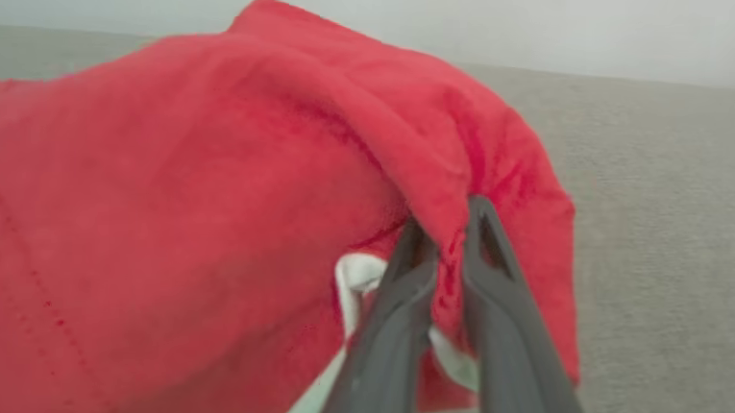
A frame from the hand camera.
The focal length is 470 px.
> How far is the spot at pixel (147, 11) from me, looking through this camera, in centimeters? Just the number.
43.5
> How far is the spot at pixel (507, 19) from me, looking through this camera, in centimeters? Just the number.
45.0
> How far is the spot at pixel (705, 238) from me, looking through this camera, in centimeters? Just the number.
22.4
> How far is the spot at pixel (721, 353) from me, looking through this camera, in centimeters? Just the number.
17.3
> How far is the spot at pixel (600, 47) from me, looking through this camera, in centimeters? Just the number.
47.2
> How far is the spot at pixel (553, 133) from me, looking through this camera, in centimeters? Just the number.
28.4
